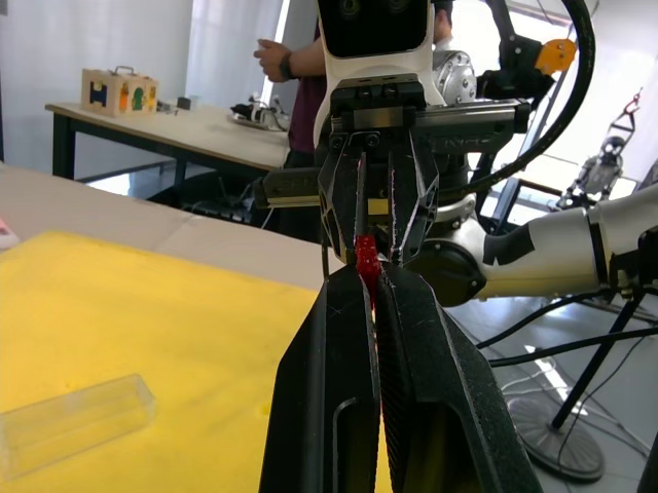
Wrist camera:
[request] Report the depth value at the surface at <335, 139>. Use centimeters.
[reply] Estimated at 17 cm.
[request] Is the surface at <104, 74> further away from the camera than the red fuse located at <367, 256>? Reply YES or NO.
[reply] YES
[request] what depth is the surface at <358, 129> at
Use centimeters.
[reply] 17 cm from the camera.
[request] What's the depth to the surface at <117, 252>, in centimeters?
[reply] Maybe 52 cm.
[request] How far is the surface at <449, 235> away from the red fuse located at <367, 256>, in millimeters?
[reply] That's roughly 245 mm.
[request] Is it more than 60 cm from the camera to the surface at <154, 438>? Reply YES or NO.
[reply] NO
